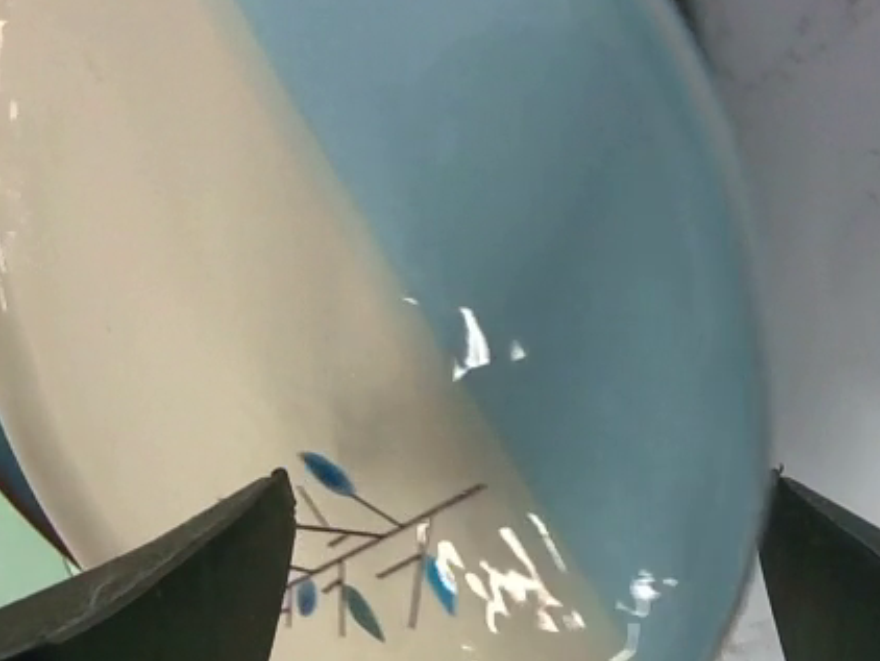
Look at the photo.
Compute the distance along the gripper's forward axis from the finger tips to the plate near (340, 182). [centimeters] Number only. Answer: 5.7
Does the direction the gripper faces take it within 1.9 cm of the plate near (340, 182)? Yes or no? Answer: No.
